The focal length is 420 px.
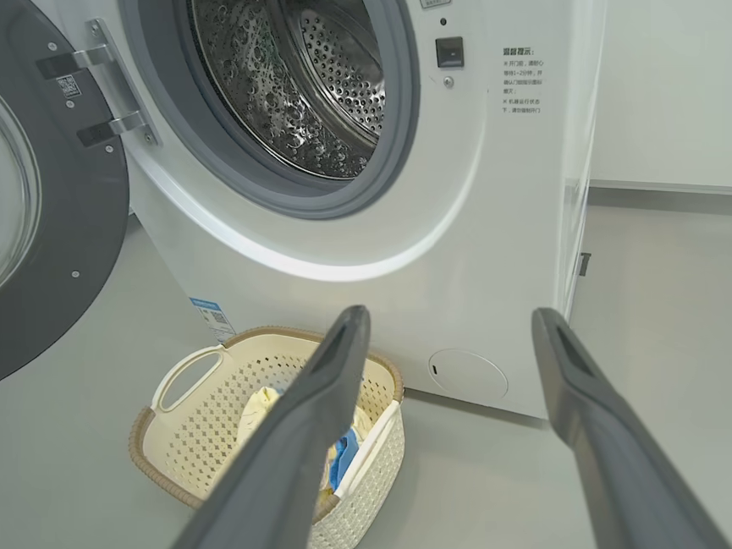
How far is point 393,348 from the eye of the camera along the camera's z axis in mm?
565

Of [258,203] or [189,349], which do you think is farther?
[189,349]

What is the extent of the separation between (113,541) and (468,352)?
52.3 centimetres

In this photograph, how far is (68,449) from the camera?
2.348ft

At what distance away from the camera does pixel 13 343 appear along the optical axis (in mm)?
489

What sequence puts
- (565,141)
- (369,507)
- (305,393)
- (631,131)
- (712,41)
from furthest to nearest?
(631,131)
(712,41)
(369,507)
(565,141)
(305,393)

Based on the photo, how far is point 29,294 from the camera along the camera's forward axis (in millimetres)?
492

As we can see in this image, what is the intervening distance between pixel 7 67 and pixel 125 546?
0.554 m

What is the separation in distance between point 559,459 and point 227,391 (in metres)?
0.466

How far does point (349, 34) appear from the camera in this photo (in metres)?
0.737

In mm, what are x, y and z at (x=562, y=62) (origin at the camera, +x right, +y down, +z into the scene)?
(139, -152, 291)

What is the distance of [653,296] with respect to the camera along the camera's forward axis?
27.69 inches

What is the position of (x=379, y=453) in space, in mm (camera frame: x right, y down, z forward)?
(13, 187, 426)

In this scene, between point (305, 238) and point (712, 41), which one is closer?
point (305, 238)

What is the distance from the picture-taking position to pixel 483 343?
19.02 inches

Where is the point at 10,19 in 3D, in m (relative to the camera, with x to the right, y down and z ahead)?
(-0.333, -0.239, 0.451)

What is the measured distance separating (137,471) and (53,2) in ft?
1.942

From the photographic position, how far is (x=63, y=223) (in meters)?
0.508

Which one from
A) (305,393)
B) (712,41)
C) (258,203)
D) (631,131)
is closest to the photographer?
(305,393)

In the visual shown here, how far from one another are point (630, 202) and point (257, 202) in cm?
92.0

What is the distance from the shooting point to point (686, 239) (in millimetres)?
818

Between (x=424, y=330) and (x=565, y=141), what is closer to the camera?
(x=565, y=141)

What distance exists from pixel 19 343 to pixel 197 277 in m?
0.228
